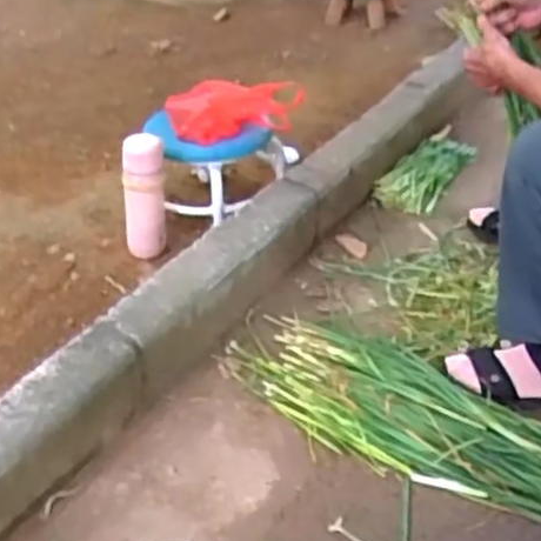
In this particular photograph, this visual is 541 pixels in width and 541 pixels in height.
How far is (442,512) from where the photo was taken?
1.062m

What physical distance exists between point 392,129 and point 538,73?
787 mm

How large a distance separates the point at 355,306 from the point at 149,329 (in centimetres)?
42.4

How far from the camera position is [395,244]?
1.643 metres

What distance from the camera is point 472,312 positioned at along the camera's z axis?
1.418 meters

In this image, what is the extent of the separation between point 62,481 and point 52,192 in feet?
2.973

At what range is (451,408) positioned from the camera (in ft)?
3.930

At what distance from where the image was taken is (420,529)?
1034 millimetres

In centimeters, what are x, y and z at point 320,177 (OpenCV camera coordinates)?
(10.4, -19.5, 166.3)

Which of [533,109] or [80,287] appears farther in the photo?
[80,287]

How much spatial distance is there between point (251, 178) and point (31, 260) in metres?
0.631

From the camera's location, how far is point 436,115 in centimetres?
201.8

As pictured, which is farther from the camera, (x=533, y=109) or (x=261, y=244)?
(x=261, y=244)

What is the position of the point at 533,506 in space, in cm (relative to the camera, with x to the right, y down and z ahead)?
(34.0, 30.3, 107.8)

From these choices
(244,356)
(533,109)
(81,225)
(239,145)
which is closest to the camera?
(533,109)

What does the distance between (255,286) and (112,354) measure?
354mm

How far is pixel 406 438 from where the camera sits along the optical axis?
1.167 metres

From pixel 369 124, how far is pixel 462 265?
0.449 metres

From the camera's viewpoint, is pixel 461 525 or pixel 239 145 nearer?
pixel 461 525

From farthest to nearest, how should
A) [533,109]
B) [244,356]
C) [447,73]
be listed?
[447,73], [244,356], [533,109]

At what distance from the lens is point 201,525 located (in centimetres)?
105.7

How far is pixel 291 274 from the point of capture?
1.544 m

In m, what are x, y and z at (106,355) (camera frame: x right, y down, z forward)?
(-0.231, 0.119, 1.134)
